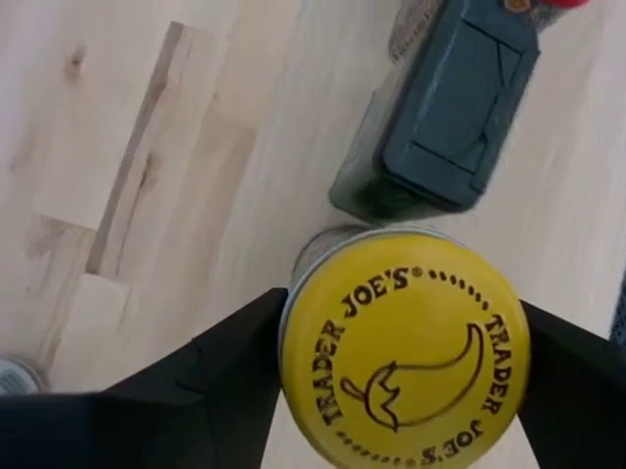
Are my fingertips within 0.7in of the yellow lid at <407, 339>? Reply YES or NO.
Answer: NO
